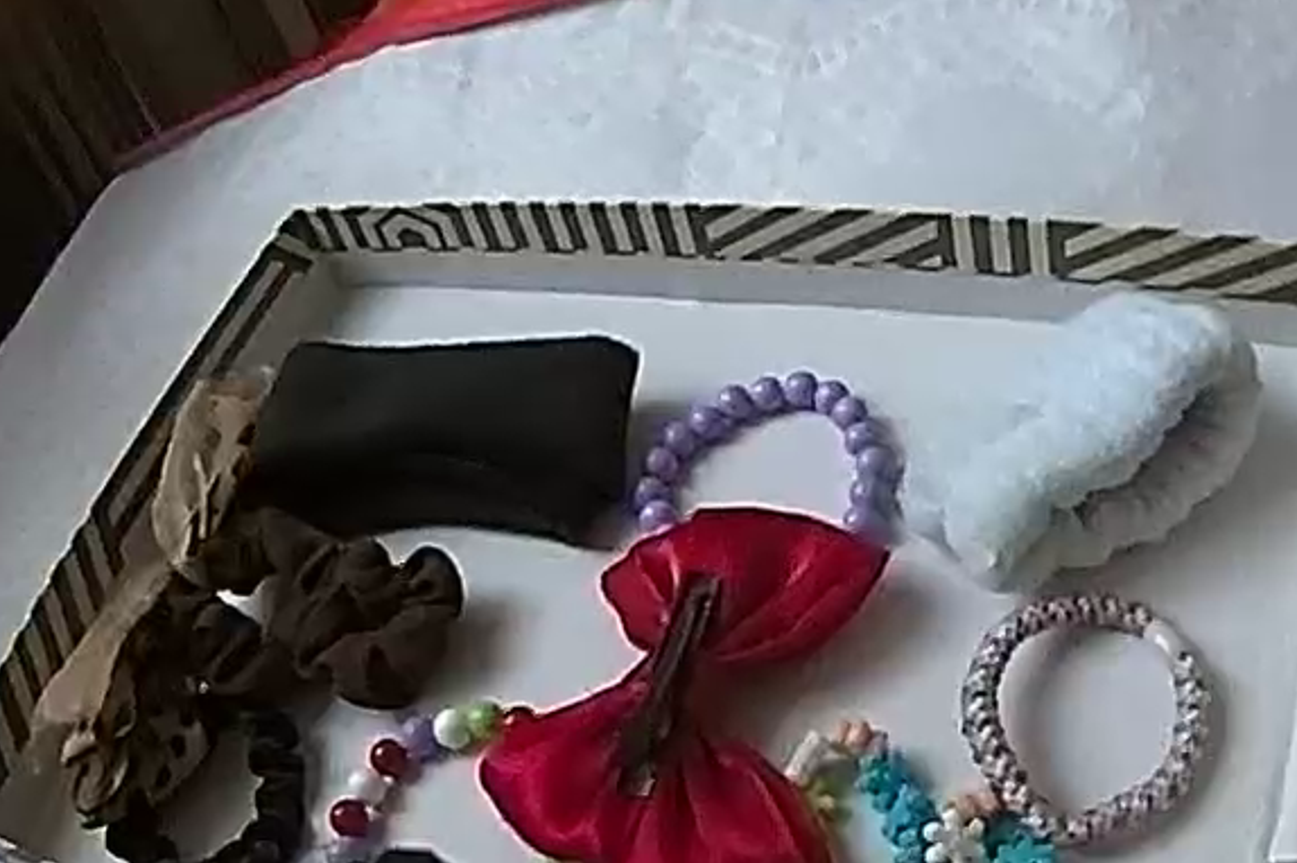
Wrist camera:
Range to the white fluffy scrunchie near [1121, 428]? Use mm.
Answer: 307
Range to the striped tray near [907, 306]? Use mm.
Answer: 389
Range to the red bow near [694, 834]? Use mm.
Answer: 285
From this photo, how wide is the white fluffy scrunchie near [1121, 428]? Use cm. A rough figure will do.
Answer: 5
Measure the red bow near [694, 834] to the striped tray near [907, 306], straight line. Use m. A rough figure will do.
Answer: 0.17
